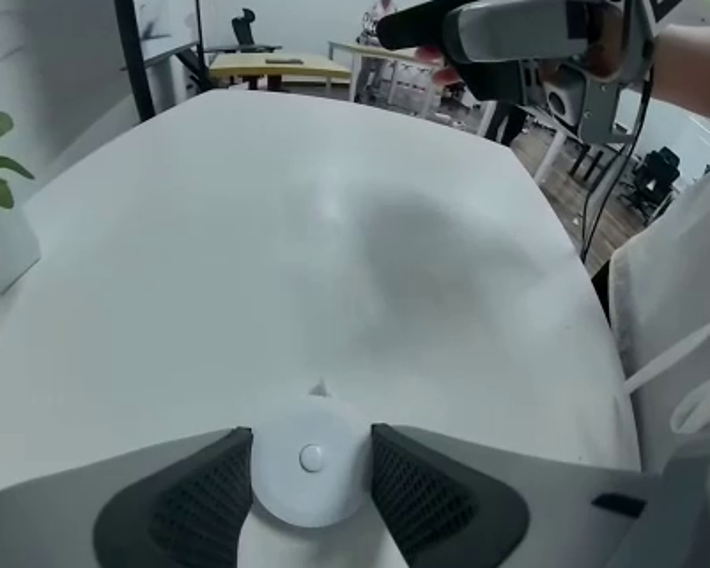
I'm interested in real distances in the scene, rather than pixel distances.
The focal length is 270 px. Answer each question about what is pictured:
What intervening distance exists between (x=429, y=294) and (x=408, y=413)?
0.261ft

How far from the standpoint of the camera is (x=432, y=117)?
123.97 inches

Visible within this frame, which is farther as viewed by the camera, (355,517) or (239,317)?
(239,317)

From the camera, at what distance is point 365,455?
0.304 ft

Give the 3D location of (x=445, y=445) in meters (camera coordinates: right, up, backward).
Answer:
(0.029, -0.049, -0.075)

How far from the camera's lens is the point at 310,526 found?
80 millimetres

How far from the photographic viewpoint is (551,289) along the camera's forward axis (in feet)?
0.691

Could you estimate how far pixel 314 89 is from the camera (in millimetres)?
3370

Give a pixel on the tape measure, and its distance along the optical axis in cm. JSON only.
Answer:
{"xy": [308, 459], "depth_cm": 8.5}

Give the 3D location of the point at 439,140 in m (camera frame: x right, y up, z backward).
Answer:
(0.138, 0.223, -0.390)

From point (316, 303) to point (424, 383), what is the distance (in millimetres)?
74

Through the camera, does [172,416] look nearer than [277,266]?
Yes

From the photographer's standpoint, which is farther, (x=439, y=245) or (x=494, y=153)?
(x=494, y=153)

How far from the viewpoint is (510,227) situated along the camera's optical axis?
0.259 metres

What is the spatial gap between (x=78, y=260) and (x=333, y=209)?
0.670ft

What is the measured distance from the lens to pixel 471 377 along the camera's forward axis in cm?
14.2

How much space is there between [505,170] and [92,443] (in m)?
0.516

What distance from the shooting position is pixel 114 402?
0.089m
